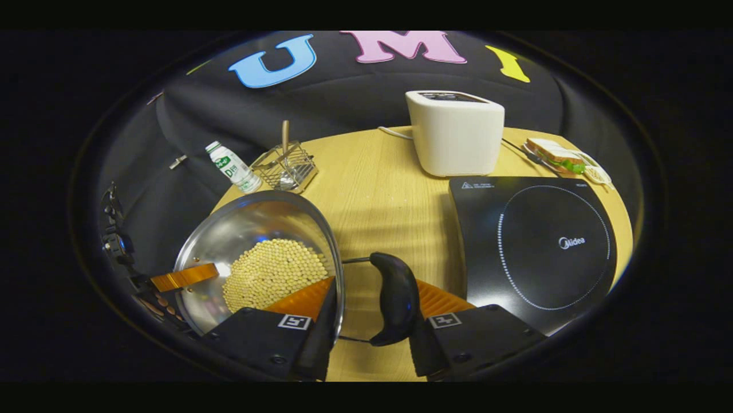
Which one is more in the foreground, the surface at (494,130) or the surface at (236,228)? surface at (494,130)
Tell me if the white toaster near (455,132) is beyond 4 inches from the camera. Yes
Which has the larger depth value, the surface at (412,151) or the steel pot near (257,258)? surface at (412,151)
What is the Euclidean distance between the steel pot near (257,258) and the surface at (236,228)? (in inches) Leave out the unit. 2.4
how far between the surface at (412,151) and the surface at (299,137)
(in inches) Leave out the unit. 21.6
